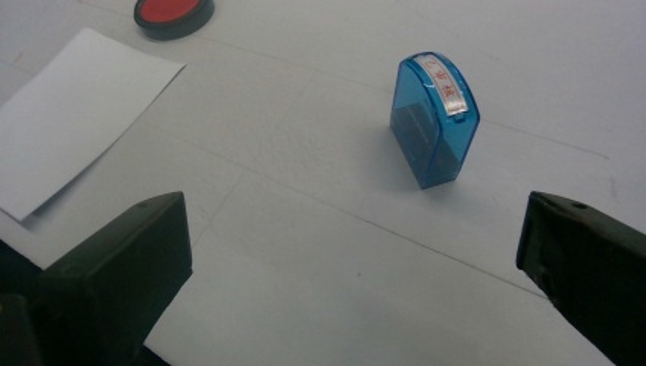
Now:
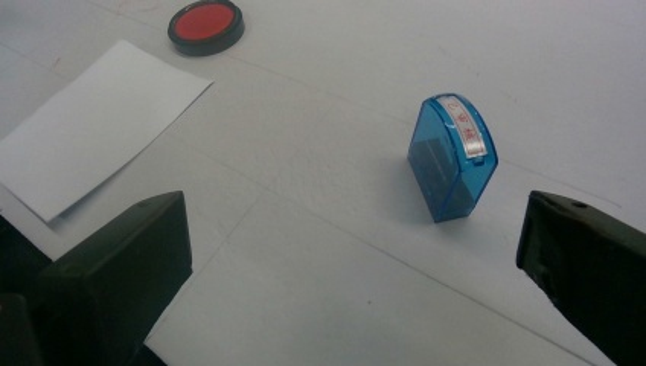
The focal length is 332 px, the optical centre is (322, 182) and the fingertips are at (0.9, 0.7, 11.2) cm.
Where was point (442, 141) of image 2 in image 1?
[423, 103]
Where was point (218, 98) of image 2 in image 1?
[192, 81]
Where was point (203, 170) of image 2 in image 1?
[181, 155]
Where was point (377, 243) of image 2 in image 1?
[363, 214]
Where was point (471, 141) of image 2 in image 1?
[451, 98]
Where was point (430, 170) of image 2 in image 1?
[413, 135]
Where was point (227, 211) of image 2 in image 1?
[209, 195]
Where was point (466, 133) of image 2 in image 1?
[446, 90]
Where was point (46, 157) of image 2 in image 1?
[15, 156]
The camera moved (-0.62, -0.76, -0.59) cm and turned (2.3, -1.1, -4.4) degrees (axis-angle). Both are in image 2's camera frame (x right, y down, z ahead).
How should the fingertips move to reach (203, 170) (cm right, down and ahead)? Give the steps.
In image 1: (181, 155)
Lens distortion: small
Corrected for the turn = (181, 155) rotated by (-2.3, 1.1, 4.4) degrees = (191, 158)
Shift in x = 191 - 203 = -12 px
Pixels from centre = 191 - 322 = -131 px
Depth = (focal length × move right - pixels from centre × move ahead) / shift = (332 × (-0.62) - (-131) × (-0.59)) / (-12) = (-205.84 - 77.29) / (-12) = -283.13 / (-12) = 23.6 cm
Right of the camera = (x - centre x) × depth / focal length = (203 - 322) × 23.6 / 332 = -8.5 cm
Down from the camera = (y - centre y) × depth / focal length = (170 - 182) × 23.6 / 332 = -0.9 cm
From the fingertips = (right, down, depth) - fingertips = (-8.5, -0.9, 23.6) - (0.9, 0.7, 11.2) = (-9.4, -1.6, 12.4) cm
Would the fingertips close on that exact spot? no
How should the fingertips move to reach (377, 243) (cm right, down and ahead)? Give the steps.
In image 1: (363, 214)
Lens distortion: small
Corrected for the turn = (363, 214) rotated by (-2.3, 1.1, 4.4) degrees = (367, 231)
Shift in y = 231 - 243 = -12 px
Pixels from centre = 231 - 182 = 49 px
Depth = (focal length × move down - pixels from centre × move ahead) / shift = (332 × (-0.76) - 49 × (-0.59)) / (-12) = (-252.32 - (-28.91)) / (-12) = -223.41 / (-12) = 18.6 cm
Right of the camera = (x - centre x) × depth / focal length = (377 - 322) × 18.6 / 332 = 3.1 cm
Down from the camera = (y - centre y) × depth / focal length = (243 - 182) × 18.6 / 332 = 3.4 cm
From the fingertips = (right, down, depth) - fingertips = (3.1, 3.4, 18.6) - (0.9, 0.7, 11.2) = (2.2, 2.7, 7.4) cm
Would the fingertips close on that exact spot? no
